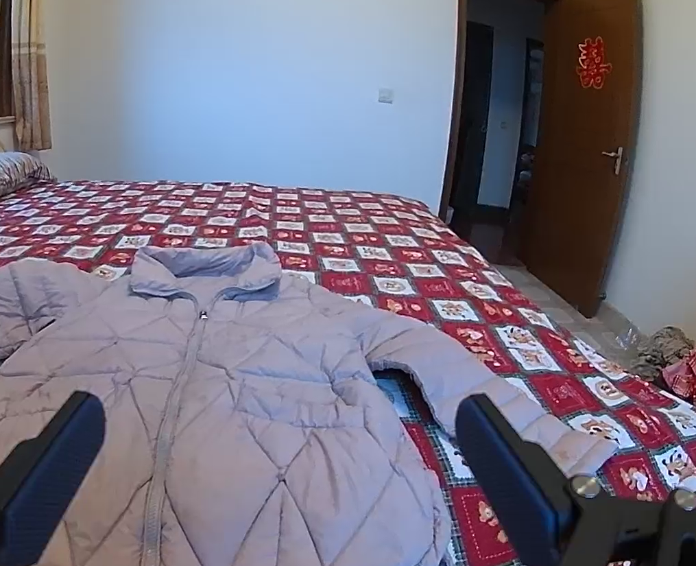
Comparing how far the spot at pixel column 428, row 561 and the spot at pixel column 439, row 172 are from the camera, the nearer is the spot at pixel column 428, row 561.
From where the picture was taken, the open brown door at column 583, row 136 is about 2.2 meters away.
The spot at pixel column 415, row 164 sits 2.5 meters from the camera.
The distance from the spot at pixel column 164, row 433 to the open brown door at column 583, row 136 is 2.7 meters.
Checking the spot at pixel column 164, row 433 against the spot at pixel column 564, row 90, the one with less depth is the spot at pixel column 164, row 433.
